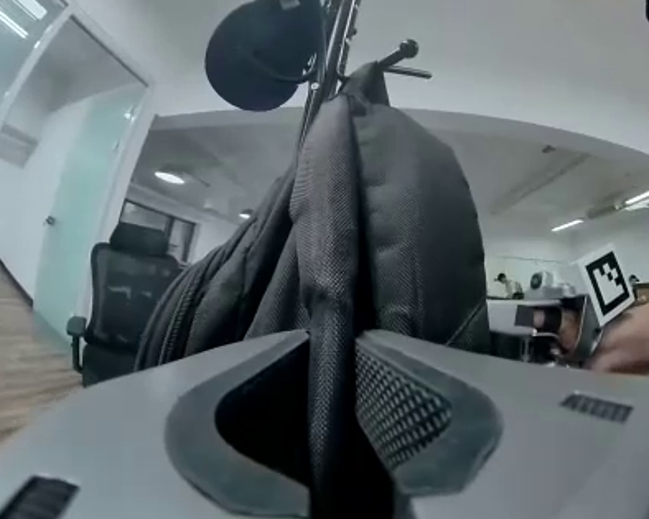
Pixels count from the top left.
Question: Depth reading at pixel [134, 18]? Reply in plain English.
Answer: The estimated depth of pixel [134, 18] from the camera is 101.9 centimetres.

Question: For my depth test, please say which of pixel [177, 71] and pixel [514, 112] is the farther object. Reply in plain English.
Answer: As for pixel [177, 71] and pixel [514, 112], the farther away is pixel [177, 71].

Question: Now determine: pixel [335, 368] or pixel [305, 46], which is farther from the camera? Reply in plain English.
Answer: When pixel [335, 368] and pixel [305, 46] are compared by camera distance, the farther is pixel [305, 46].

Question: I'm trying to figure out how much farther back pixel [206, 96] is than pixel [137, 277]. Any idea? Reply in plain English.
Answer: Relative to pixel [137, 277], pixel [206, 96] is further back by 30.3 centimetres.

Question: What's the 3D distance pixel [514, 112] to pixel [305, 46]? Reply in plain English.
Answer: The distance from pixel [514, 112] to pixel [305, 46] is 160.0 centimetres.

